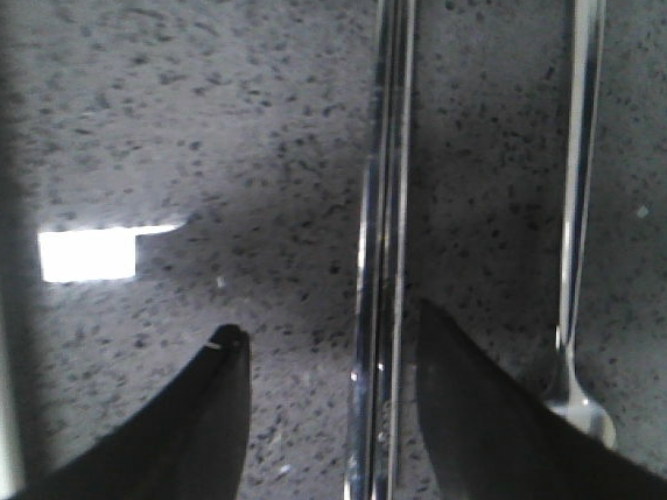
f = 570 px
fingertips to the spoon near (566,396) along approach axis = 3.2 centimetres.
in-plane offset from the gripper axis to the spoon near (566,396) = 6.2 centimetres right, 3.2 centimetres down.
